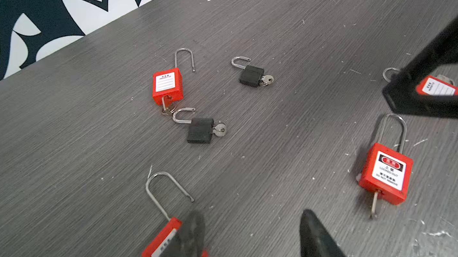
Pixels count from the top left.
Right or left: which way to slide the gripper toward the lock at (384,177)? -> Easy: right.
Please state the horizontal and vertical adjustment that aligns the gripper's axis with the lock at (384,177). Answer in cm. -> It's 13.8 cm to the right and 7.6 cm down in the gripper's frame.
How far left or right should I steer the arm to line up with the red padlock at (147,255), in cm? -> It comes to 9.0 cm to the left.
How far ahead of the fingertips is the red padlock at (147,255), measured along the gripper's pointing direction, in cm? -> Something like 5.5 cm.
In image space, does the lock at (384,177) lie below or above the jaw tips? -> The lock at (384,177) appears above the jaw tips in the image.
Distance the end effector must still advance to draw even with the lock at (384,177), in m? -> Roughly 0.099 m.
